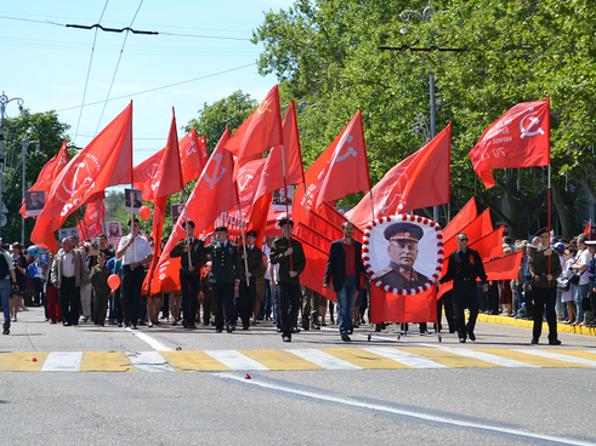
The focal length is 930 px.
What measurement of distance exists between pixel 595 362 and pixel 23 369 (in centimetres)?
681

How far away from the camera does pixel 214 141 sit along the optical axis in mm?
72685

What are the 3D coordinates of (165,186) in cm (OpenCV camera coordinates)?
(-261, -73, 1836)

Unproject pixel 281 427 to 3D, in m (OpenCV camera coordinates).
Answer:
(-0.13, 1.51, 6.90)

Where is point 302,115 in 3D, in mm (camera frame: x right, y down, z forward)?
(253, -5592, 48391)

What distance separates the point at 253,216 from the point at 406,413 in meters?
11.0

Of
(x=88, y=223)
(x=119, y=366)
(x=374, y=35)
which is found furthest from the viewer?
(x=374, y=35)

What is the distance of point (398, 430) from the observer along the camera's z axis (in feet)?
22.1

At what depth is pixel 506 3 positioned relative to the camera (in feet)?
105

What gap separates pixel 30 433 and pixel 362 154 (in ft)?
35.1

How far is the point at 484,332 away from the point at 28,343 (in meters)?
8.87

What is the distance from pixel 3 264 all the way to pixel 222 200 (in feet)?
13.5

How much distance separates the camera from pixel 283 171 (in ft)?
52.6

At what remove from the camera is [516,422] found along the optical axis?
7.06 meters

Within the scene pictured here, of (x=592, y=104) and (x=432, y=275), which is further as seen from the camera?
(x=592, y=104)

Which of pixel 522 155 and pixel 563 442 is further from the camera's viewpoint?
pixel 522 155

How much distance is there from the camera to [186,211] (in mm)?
17452

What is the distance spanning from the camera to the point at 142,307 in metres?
19.7

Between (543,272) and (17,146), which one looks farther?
(17,146)

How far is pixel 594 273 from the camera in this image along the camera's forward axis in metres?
18.1

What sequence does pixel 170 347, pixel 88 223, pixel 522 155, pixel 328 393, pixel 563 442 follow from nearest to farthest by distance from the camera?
pixel 563 442 < pixel 328 393 < pixel 170 347 < pixel 522 155 < pixel 88 223

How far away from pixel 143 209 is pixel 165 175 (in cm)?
509

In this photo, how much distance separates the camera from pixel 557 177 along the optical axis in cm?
3342
